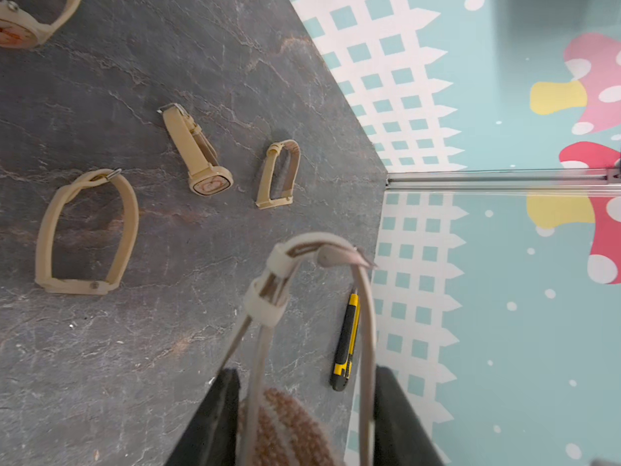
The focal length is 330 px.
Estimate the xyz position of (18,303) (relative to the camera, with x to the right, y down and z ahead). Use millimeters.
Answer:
(-165, 37, 190)

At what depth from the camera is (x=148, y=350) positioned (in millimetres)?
264

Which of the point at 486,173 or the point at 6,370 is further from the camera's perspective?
the point at 486,173

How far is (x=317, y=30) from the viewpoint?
1.499 feet

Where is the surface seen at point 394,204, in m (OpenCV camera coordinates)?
(0.202, -0.067, 0.800)

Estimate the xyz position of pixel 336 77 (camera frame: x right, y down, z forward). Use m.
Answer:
(0.044, -0.245, 0.539)

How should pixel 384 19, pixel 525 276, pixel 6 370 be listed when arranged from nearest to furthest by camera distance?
pixel 6 370 < pixel 384 19 < pixel 525 276

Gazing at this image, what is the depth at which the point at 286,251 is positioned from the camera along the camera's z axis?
0.075 metres

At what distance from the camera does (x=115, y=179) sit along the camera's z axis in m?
0.216

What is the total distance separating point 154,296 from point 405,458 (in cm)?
24.1

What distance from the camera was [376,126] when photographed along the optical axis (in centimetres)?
63.5

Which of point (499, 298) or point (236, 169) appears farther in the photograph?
point (499, 298)

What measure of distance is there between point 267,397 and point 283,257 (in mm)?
45

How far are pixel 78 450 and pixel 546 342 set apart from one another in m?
0.659

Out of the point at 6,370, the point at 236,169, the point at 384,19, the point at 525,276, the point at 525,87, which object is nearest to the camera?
the point at 6,370

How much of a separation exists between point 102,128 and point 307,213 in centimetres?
27.3

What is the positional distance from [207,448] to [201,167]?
0.726 feet

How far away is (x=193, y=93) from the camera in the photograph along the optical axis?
10.92 inches

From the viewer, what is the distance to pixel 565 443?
54.3cm

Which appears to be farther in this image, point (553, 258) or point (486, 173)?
point (486, 173)

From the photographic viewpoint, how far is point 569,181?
0.625 metres

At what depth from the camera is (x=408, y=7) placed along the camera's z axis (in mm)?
399

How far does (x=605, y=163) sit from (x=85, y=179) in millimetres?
773
